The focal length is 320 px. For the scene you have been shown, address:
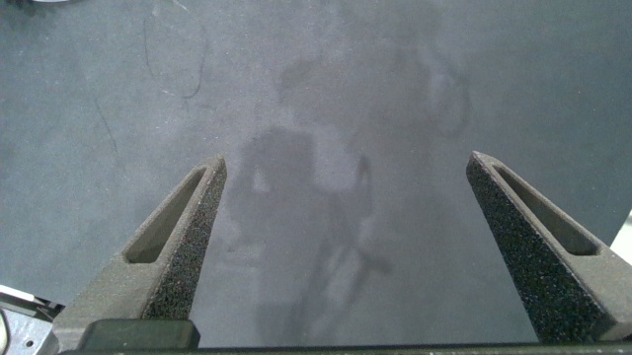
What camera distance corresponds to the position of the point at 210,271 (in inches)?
11.67

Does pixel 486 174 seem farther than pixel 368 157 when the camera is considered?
No

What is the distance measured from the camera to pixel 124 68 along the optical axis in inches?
10.24

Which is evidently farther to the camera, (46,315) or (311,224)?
(46,315)

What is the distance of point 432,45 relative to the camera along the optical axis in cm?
28.8

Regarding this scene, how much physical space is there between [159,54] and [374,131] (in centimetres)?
19.4

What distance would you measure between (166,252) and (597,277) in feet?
0.33

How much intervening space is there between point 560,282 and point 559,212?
2.3 centimetres

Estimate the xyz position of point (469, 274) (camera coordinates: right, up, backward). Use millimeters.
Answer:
(153, -100, -328)

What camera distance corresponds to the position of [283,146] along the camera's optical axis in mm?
286

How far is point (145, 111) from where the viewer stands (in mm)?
267

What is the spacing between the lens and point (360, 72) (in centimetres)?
28.4

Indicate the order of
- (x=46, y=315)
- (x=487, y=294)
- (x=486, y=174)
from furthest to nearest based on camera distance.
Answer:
(x=46, y=315), (x=487, y=294), (x=486, y=174)

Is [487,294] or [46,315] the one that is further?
[46,315]

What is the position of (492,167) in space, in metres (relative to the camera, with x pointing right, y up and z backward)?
(0.059, 0.004, -0.110)

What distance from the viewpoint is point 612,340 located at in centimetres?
6.7

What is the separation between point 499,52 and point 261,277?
307 millimetres

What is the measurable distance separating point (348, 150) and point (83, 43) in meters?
0.23

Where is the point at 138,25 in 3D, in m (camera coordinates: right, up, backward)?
(-0.147, 0.124, -0.257)

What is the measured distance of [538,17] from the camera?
0.970 feet

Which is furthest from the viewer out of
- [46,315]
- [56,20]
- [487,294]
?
[46,315]

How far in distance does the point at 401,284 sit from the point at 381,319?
1.65 inches

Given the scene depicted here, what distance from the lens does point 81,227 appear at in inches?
10.88
